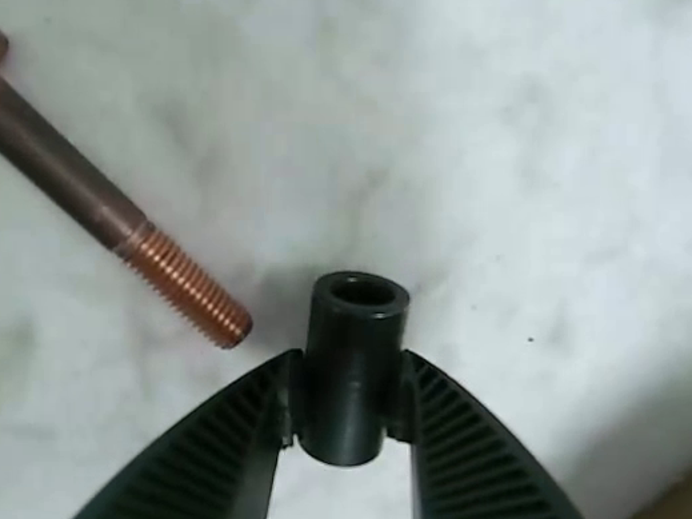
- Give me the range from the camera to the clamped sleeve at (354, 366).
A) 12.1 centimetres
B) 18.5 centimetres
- A) 12.1 centimetres
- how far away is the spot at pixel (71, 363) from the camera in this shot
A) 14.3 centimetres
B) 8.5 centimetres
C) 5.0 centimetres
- A) 14.3 centimetres
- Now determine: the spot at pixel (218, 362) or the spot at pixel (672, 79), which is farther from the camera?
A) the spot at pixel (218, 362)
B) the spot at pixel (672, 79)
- A) the spot at pixel (218, 362)
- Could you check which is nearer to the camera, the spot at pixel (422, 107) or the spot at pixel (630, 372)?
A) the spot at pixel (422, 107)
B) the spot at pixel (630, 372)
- A) the spot at pixel (422, 107)
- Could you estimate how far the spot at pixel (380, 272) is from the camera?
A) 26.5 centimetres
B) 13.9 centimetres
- B) 13.9 centimetres
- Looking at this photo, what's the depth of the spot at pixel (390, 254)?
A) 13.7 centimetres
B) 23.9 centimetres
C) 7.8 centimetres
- A) 13.7 centimetres
